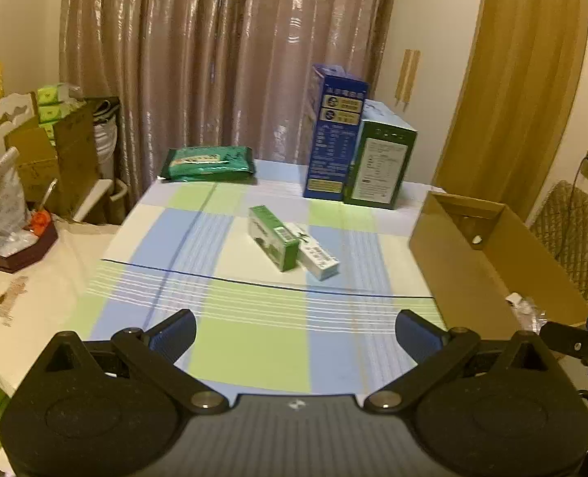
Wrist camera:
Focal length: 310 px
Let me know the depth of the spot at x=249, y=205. 63.2 cm
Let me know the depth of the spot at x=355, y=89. 54.1 cm
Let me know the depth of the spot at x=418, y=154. 96.2 cm
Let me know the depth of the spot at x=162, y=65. 129.3 cm
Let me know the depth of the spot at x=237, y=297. 43.7 cm
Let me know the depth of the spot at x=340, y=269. 51.5 cm
